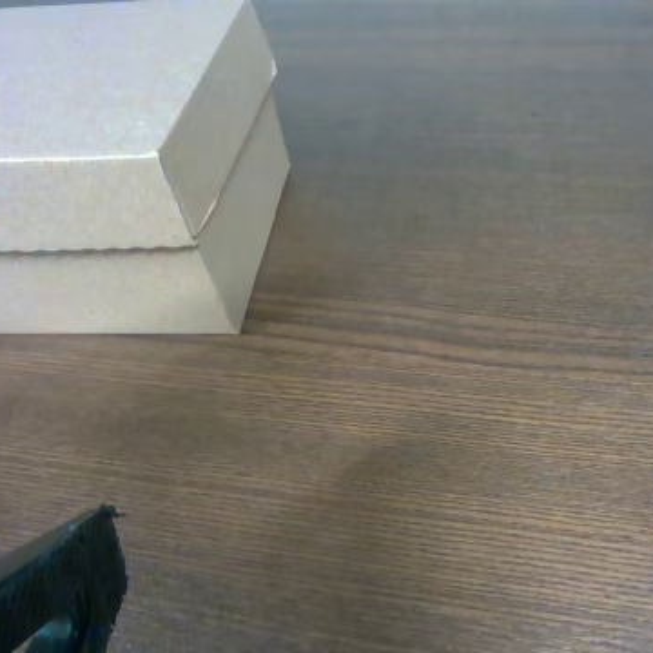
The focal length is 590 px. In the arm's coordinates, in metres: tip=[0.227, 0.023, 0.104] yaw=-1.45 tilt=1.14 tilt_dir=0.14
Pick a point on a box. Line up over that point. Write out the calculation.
Box: pixel (62, 164)
Going straight down, the gripper lands: below the image
Gap right in the image ≈ -0.124 m
Gap up in the image ≈ 0.141 m
Image right, in the arm's axes = (cos(yaw), sin(yaw)) = (cos(-1.45), sin(-1.45)) = (0.121, -0.993)
Image up, in the arm's axes = (-sin(yaw), cos(yaw)) = (0.993, 0.121)
Move = gap right * image right + gap up * image up = -0.124 * (0.121, -0.993) + 0.141 * (0.993, 0.121) = (0.125, 0.140) m
Target = tip + move = (0.227, 0.023) + (0.125, 0.140) = (0.352, 0.163) m
Length of the move = sqrt(0.125^2 + 0.140^2) = 0.188 m
Lined up to begin with (within 0.02 m)? 0.188 >= 0.02, so no
